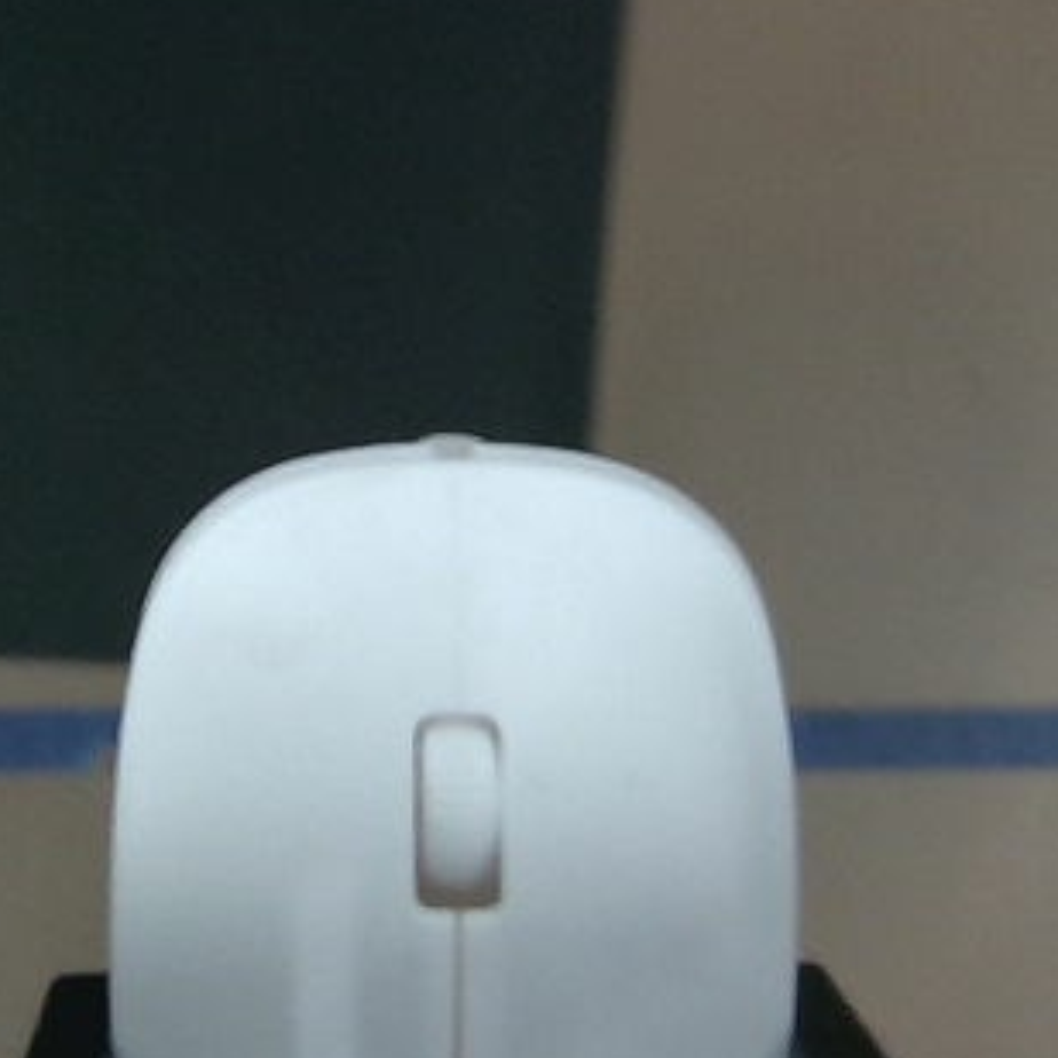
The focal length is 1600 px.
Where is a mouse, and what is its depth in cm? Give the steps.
Pixel: (458, 853)
Endpoints: (115, 867), (795, 867)
Size in the image = 795 - 115 = 680 px
True size ≈ 5.9 cm
Distance from the camera = focal length * true size / size in the image = 1600 * 5.9 / 680 = 13.9 cm
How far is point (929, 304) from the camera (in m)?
0.241
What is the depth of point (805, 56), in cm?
23.5
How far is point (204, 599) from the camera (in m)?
0.138
